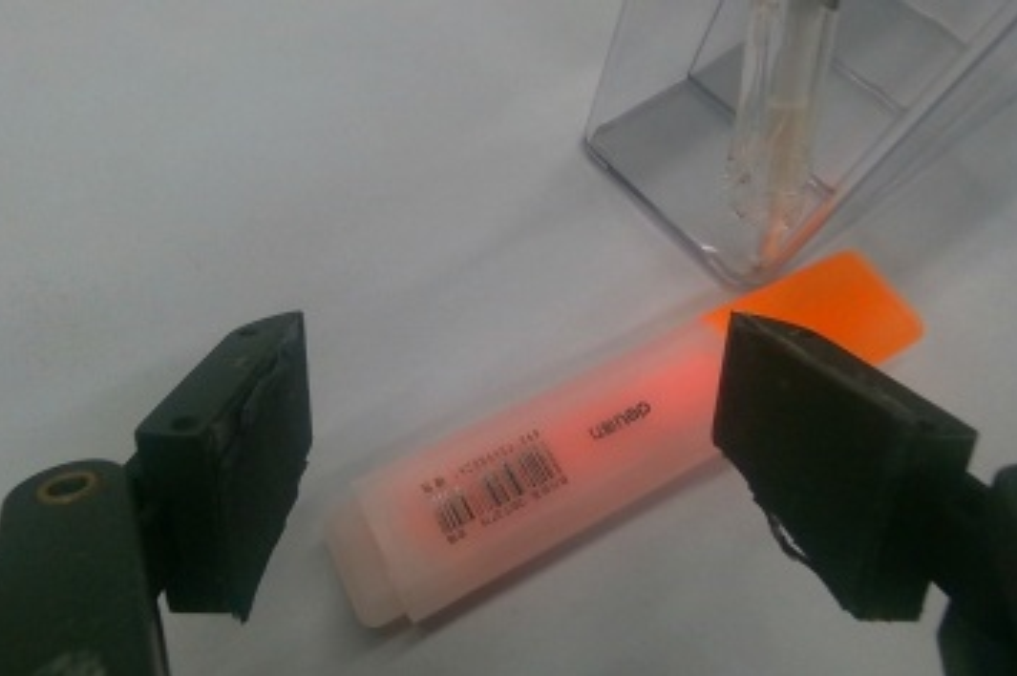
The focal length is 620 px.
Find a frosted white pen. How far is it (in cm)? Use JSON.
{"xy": [789, 38], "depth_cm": 9.9}
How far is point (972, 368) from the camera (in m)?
0.139
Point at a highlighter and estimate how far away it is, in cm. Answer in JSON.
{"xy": [456, 514], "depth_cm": 10.2}
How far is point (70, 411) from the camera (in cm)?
12.4
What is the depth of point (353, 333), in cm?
13.5
